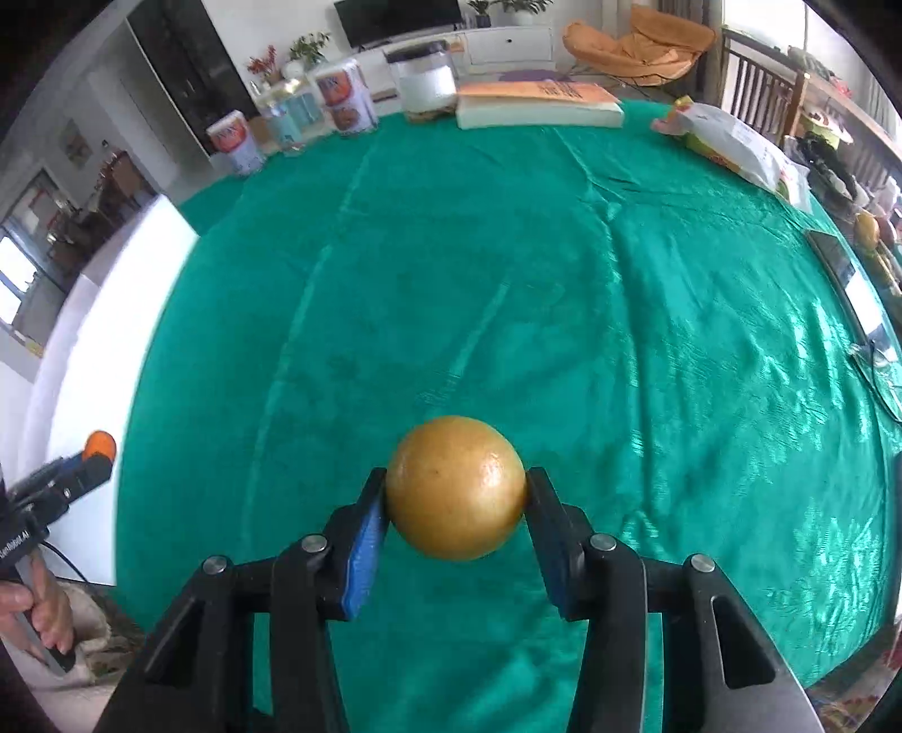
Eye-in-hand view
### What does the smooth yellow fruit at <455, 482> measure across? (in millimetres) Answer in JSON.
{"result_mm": 43}

